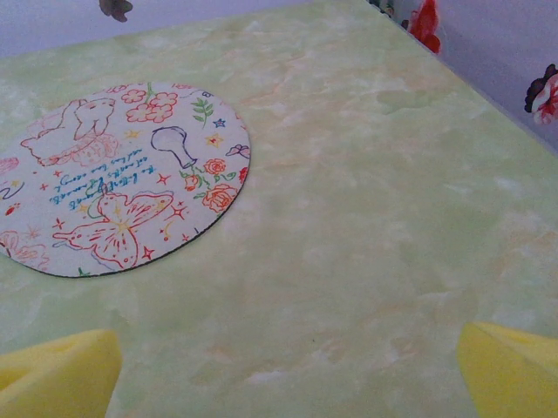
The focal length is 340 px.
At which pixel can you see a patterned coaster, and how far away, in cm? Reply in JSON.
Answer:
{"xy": [114, 178], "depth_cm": 21.7}

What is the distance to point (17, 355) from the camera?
0.245 ft

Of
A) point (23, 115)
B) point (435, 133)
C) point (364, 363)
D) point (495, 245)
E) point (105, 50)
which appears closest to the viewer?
point (364, 363)

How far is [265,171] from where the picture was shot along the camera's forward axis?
216 mm

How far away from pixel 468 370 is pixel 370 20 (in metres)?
0.353

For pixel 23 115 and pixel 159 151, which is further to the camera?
pixel 23 115

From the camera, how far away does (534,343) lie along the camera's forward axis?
0.076 meters

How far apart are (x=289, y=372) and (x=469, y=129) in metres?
0.199

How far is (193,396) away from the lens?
0.138 metres

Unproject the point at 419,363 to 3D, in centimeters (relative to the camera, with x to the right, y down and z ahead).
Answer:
(5.8, 6.5, 14.1)

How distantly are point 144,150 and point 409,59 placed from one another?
232 mm

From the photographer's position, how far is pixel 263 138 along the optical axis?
237 mm

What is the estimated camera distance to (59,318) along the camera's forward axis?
0.161m

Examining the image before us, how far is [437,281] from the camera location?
16.4 centimetres

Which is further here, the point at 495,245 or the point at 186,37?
the point at 186,37

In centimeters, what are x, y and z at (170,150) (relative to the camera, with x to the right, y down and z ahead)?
(-7.6, -4.1, 23.2)

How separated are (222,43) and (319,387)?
1.027 ft

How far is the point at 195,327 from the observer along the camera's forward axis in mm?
155
